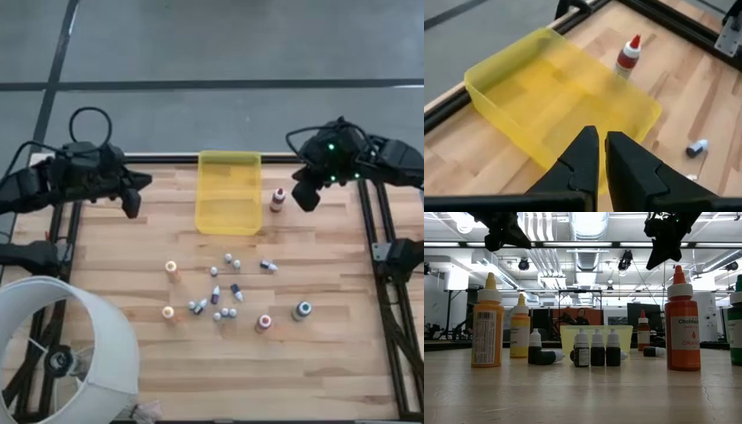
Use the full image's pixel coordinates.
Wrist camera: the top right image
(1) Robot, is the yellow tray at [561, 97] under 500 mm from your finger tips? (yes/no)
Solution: yes
